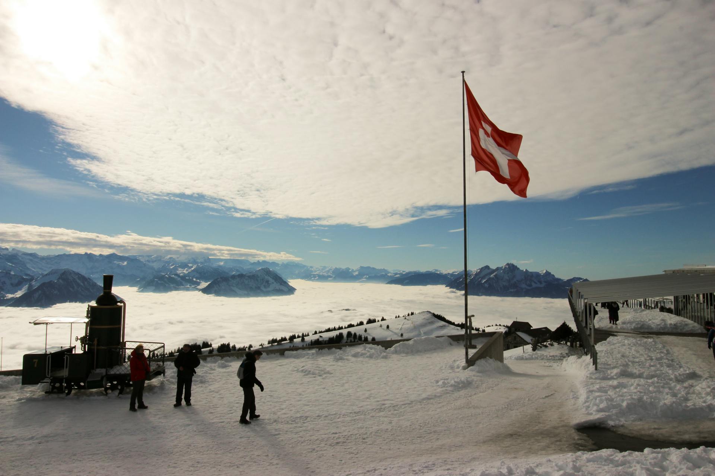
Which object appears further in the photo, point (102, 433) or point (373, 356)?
point (373, 356)

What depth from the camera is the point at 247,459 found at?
7.16 m

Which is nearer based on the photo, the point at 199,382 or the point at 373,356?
the point at 199,382

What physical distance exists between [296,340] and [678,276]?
93.8 ft

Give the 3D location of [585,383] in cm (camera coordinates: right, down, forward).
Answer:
(671, 429, 1174)

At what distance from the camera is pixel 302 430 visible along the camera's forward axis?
8.70m

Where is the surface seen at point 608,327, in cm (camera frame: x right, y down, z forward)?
(1459, 522, 2322)

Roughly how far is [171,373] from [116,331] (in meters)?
2.30

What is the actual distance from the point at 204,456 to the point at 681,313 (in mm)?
33965

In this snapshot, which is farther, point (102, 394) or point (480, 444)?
point (102, 394)

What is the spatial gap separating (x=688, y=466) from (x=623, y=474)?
118 centimetres

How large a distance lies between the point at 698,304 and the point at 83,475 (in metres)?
34.2

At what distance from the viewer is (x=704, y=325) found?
24.7 meters

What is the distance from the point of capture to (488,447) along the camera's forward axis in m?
7.73

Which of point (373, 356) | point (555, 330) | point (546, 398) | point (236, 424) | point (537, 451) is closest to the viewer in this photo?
point (537, 451)

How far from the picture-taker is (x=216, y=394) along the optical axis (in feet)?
38.0

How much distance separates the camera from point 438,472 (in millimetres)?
6438

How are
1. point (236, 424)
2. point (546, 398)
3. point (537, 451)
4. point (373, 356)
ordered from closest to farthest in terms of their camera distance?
point (537, 451)
point (236, 424)
point (546, 398)
point (373, 356)

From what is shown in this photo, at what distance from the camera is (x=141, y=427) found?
348 inches

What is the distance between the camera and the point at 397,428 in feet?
29.0

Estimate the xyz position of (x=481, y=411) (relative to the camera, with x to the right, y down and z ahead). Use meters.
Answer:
(3.12, 4.37, 10.07)

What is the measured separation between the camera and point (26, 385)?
468 inches

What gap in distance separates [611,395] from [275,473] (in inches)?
343
